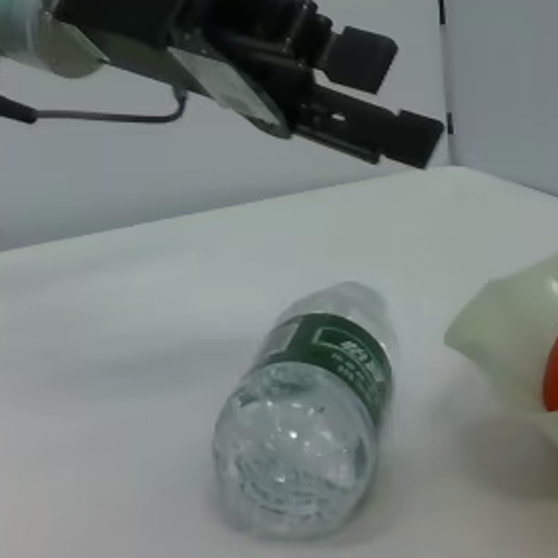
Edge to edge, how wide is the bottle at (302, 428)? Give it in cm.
5.9 centimetres.
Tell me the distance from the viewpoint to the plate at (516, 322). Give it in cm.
51.5 centimetres.
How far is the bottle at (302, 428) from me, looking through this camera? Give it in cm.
43.8 centimetres.
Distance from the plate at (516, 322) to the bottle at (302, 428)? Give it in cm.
12.3 centimetres.
